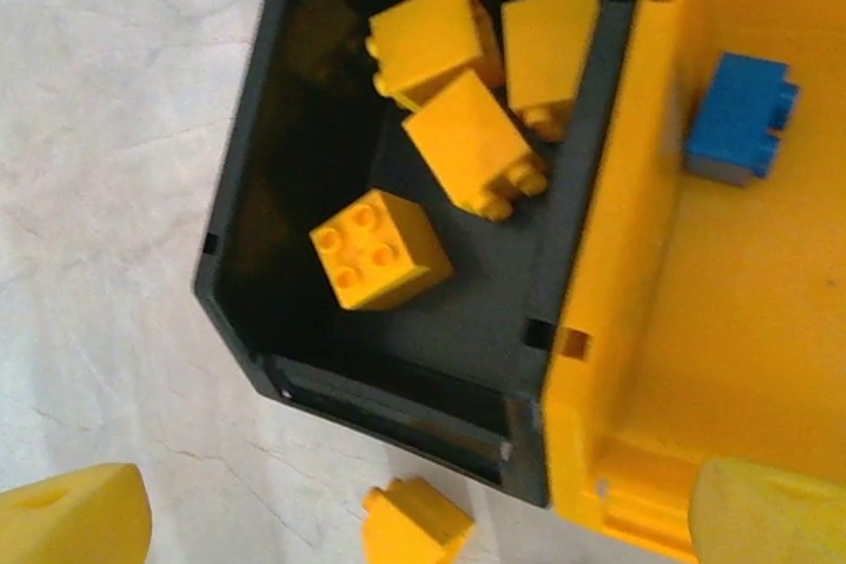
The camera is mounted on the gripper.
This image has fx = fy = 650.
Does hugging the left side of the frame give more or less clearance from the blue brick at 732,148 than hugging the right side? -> More
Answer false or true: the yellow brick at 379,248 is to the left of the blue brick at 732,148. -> True
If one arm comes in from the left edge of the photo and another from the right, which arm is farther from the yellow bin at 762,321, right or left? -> Left
